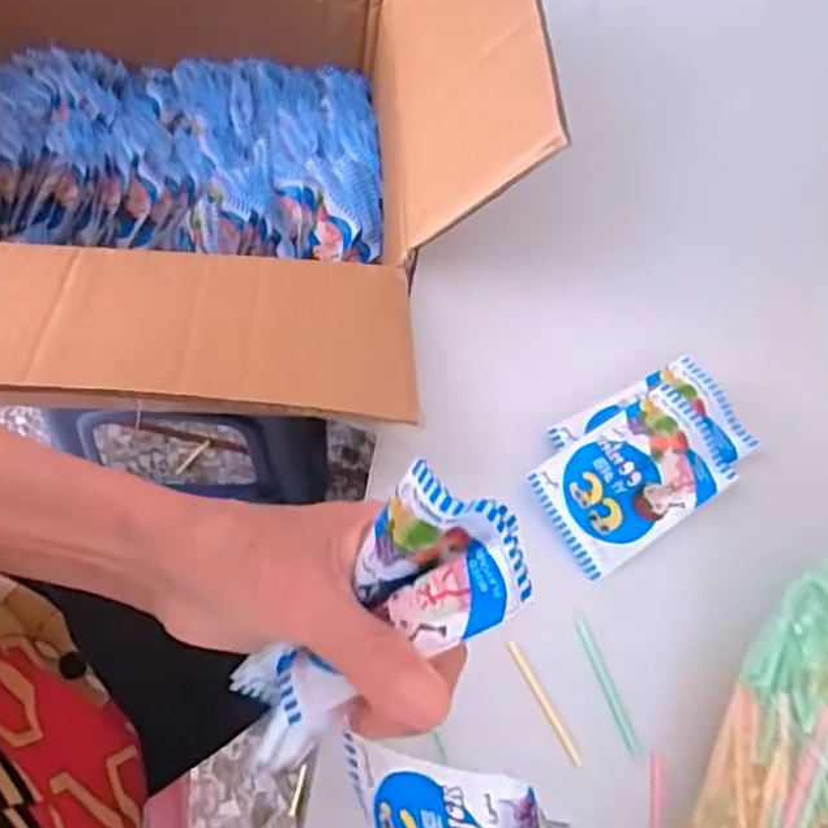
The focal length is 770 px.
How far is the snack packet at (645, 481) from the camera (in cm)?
42.6
